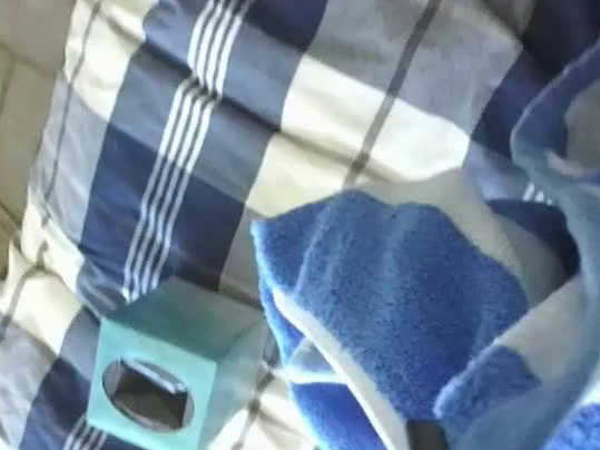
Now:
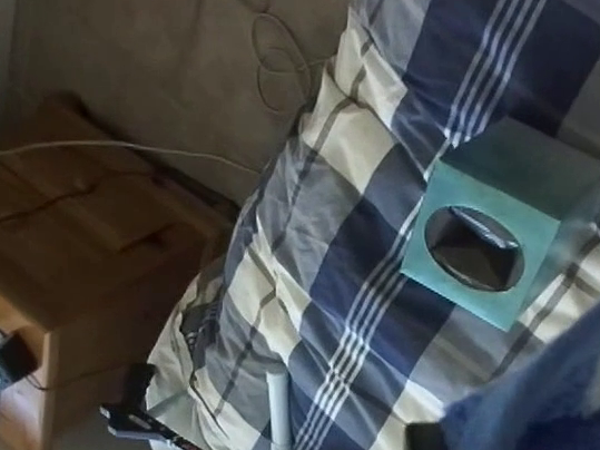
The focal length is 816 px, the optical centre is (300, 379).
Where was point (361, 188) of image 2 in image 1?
[56, 348]
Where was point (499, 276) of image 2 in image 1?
[176, 417]
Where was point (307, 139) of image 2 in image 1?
[0, 306]
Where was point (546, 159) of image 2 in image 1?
[206, 311]
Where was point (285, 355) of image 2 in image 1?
out of view
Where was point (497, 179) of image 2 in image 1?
[159, 332]
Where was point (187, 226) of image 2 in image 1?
out of view
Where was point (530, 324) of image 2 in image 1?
out of view
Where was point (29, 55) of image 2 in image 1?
out of view
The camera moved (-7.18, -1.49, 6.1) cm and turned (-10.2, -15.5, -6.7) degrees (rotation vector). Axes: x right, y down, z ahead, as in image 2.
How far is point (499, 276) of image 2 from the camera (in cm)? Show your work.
Match in image 1: (176, 417)
Lens distortion: small
With the camera's turn undone = (176, 417) rotated by (10.2, 15.5, 6.7) degrees = (403, 269)
Shift in x = 403 − 499 = -96 px
Pixels from centre = 403 − 300 = 103 px
Depth = (focal length × move right − pixels from centre × move ahead) ÷ shift = (816 × (-7.18) − 103 × 6.1) ÷ (-96) = (-5858.88 − 628.3) ÷ (-96) = -6487.18 ÷ (-96) = 67.6 cm
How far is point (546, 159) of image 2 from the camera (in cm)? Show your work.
Match in image 1: (206, 311)
Lens distortion: small
With the camera's turn undone = (206, 311) rotated by (10.2, 15.5, 6.7) degrees = (447, 162)
Shift in x = 447 − 546 = -99 px
Pixels from centre = 447 − 300 = 147 px
Depth = (focal length × move right − pixels from centre × move ahead) ÷ shift = (816 × (-7.18) − 147 × 6.1) ÷ (-99) = (-5858.88 − 896.7) ÷ (-99) = -6755.58 ÷ (-99) = 68.2 cm
